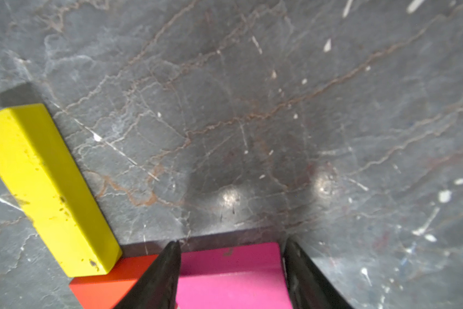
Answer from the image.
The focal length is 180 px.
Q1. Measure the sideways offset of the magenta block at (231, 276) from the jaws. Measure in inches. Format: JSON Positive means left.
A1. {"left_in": 0.1}

